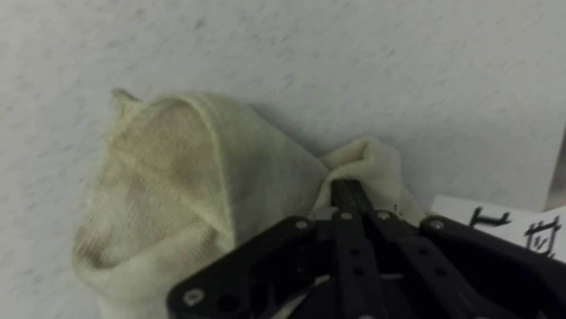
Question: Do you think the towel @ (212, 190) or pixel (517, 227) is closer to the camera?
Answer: the towel @ (212, 190)

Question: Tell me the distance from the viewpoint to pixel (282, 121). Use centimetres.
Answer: 16.5 cm

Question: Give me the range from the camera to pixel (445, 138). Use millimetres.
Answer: 199 mm

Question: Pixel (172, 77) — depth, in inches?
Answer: 5.6 in

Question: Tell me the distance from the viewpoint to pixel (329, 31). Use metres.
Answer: 0.158 m

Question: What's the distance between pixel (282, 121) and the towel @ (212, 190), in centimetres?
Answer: 4.9 cm

